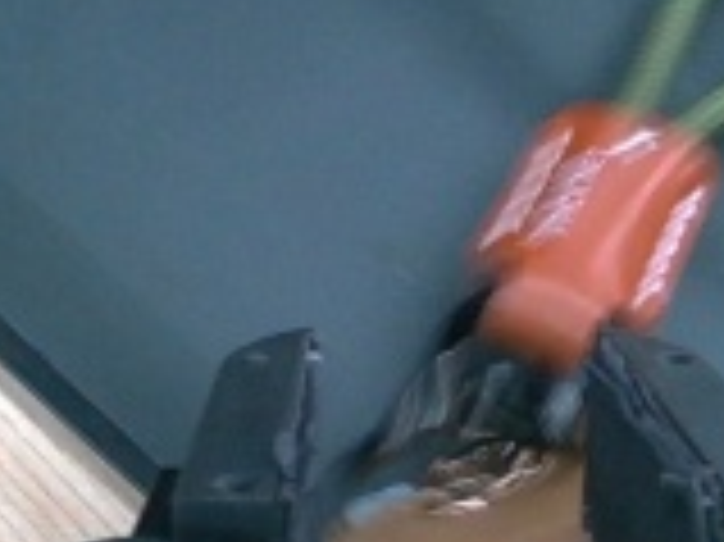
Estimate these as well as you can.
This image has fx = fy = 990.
Input: Give me the depth of the point at <507, 120>. Give it in meters.
Output: Close to 0.170 meters.
Input: Give me the depth of the point at <266, 43>. Give it in meters.
Output: Close to 0.173 meters.
Input: Give me the depth of the point at <298, 79>. Give it in meters.
Output: Close to 0.171 meters.
Input: Give me the depth of the small utensil located at <594, 230>. Give it in meters.
Output: Close to 0.138 meters.
Input: Give me the depth of the point at <425, 462>. Give it in meters.
Output: Close to 0.138 meters.
Input: Give me the depth of the point at <225, 330>. Give it in meters.
Output: Close to 0.160 meters.
Input: Estimate the distance between the camera and the point at <416, 348>. Give it in meters.
Output: It's 0.160 meters away.
